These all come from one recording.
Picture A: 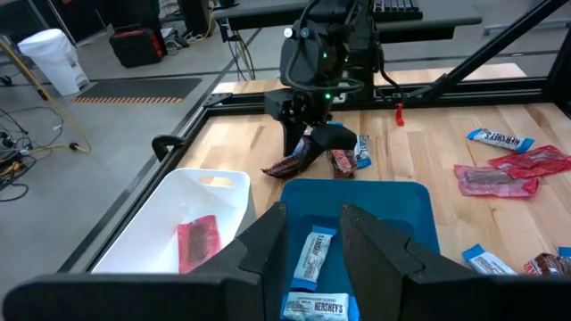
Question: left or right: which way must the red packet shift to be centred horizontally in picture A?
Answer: right

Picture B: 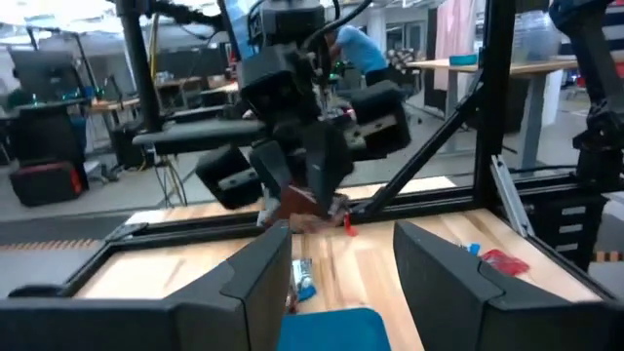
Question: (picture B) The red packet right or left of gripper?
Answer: right

